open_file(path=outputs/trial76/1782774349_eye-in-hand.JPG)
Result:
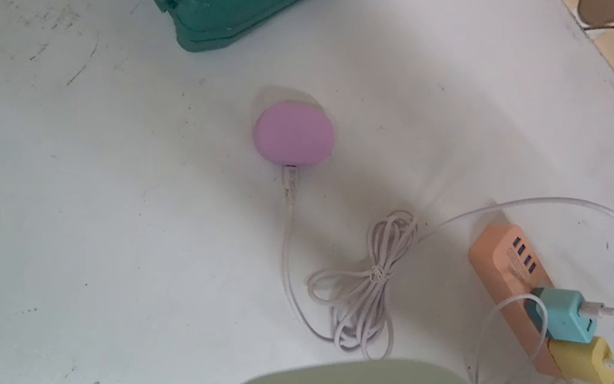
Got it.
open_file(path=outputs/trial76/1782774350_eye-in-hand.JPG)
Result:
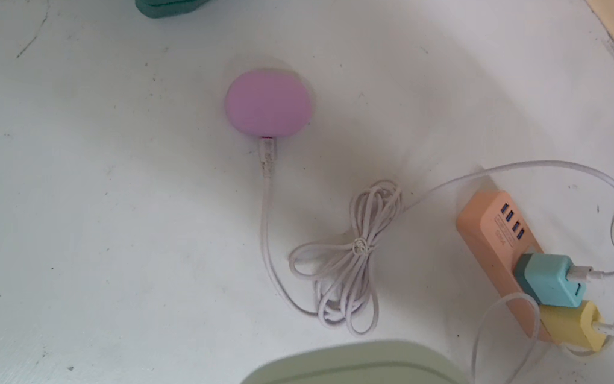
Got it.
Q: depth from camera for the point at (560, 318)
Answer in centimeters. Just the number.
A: 34.3
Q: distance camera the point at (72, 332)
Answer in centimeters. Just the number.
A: 25.2
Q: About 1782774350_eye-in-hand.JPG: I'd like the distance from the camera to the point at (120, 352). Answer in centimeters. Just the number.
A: 26.0
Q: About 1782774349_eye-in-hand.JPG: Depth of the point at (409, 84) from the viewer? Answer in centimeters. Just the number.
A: 37.1
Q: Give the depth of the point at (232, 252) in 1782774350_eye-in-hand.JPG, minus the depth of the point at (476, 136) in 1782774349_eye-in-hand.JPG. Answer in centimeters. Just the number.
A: -11.0
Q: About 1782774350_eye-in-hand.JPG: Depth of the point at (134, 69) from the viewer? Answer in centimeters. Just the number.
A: 27.3
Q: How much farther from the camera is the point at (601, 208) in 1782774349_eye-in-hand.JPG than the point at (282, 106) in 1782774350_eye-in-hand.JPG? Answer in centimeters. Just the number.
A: 17.3
